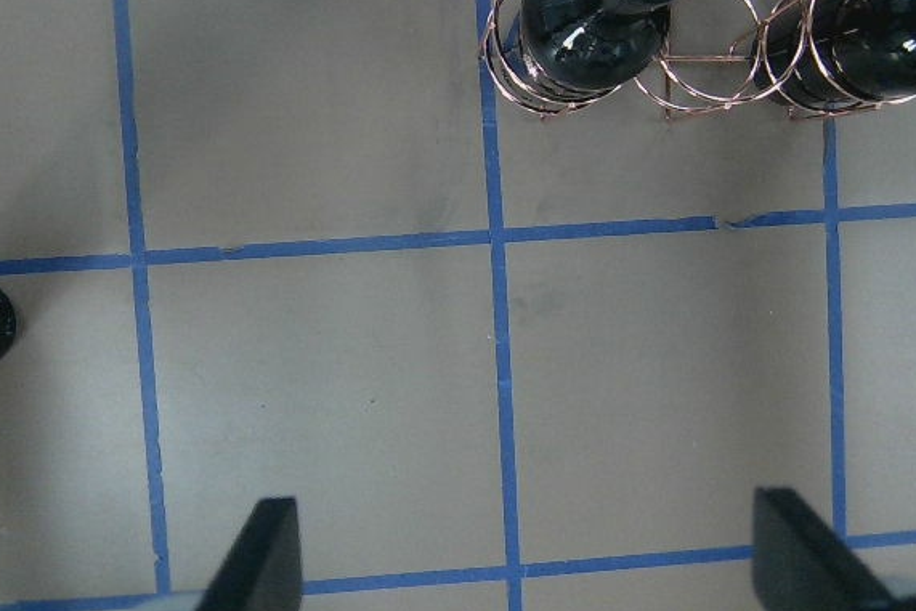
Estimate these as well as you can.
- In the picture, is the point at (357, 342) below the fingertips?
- No.
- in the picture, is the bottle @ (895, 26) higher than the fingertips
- Yes.
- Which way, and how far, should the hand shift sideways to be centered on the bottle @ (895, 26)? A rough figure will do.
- Roughly 8 inches right for the bottle @ (895, 26).
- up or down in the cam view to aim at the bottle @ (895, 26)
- Up, in the camera frame.
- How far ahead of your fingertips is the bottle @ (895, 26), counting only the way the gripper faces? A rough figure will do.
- The bottle @ (895, 26): 8 inches.
